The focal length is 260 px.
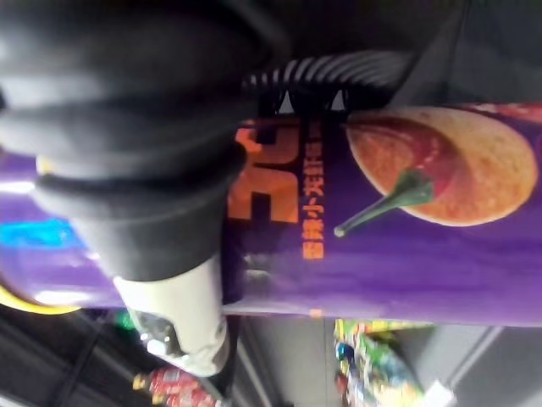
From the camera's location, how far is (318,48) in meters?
0.087

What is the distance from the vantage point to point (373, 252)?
0.239 ft

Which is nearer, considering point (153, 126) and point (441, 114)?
point (153, 126)

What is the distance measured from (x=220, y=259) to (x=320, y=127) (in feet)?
0.170

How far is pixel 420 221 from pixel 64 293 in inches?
4.58

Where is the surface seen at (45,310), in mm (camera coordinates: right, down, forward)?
(-84, 37, 99)

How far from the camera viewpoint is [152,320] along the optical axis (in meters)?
0.076

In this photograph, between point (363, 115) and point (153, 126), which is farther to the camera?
point (363, 115)

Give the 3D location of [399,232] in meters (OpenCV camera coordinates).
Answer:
(0.038, 0.005, 0.072)

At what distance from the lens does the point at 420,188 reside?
0.235 feet

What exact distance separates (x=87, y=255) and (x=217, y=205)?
0.052 m

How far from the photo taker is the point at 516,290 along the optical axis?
70mm

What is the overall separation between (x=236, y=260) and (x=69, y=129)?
0.169 ft

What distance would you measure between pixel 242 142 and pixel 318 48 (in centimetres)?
4.2

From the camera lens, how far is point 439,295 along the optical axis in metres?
0.073

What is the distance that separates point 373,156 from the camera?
7.6 centimetres

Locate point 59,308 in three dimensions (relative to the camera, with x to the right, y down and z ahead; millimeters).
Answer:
(-78, 36, 98)

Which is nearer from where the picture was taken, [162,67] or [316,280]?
[162,67]

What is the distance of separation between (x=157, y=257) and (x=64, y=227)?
0.041m

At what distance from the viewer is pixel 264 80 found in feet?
0.362

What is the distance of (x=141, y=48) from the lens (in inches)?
1.59
